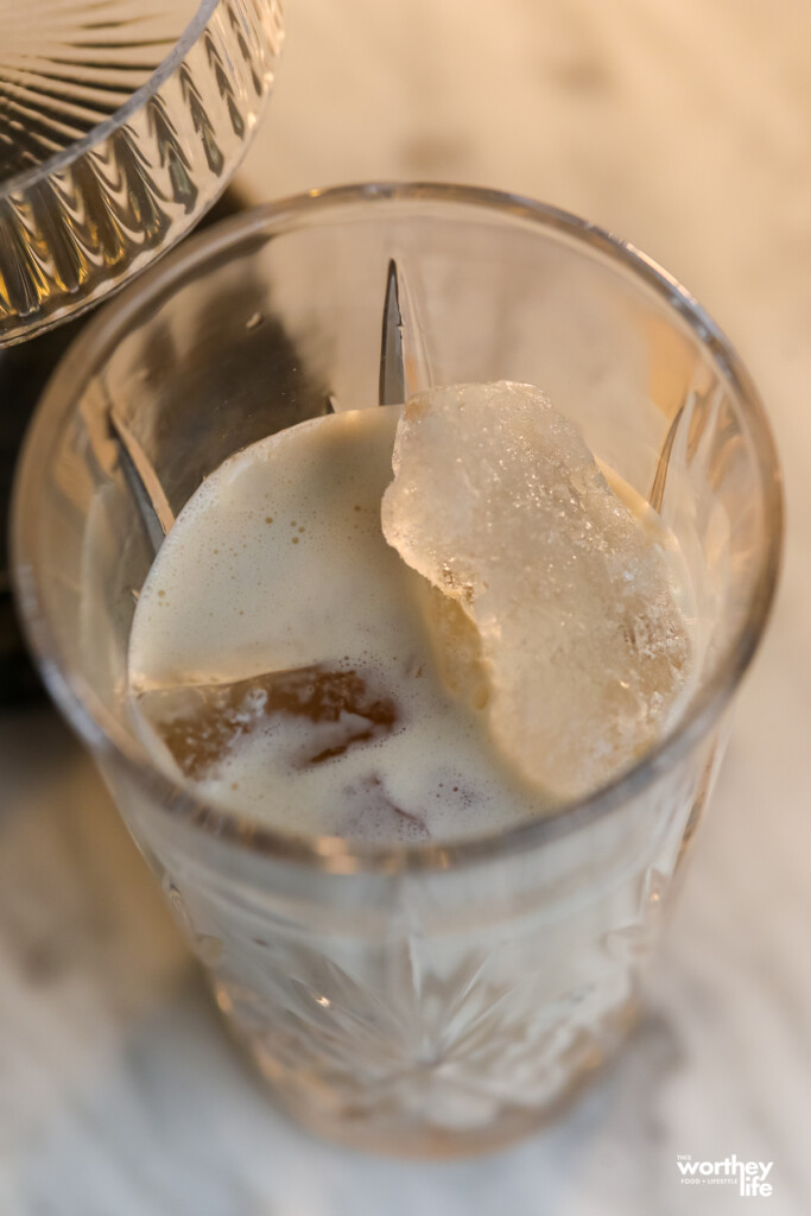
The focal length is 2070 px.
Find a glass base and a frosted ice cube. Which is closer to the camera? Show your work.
Glass base: at (422, 1125), depth ≈ 28.2 cm
Frosted ice cube: at (539, 581), depth ≈ 24.0 cm
Compare the depths: 24.0 < 28.2
Answer: frosted ice cube
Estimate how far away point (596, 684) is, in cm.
23.6
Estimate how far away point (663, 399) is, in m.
0.250
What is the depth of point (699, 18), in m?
0.373
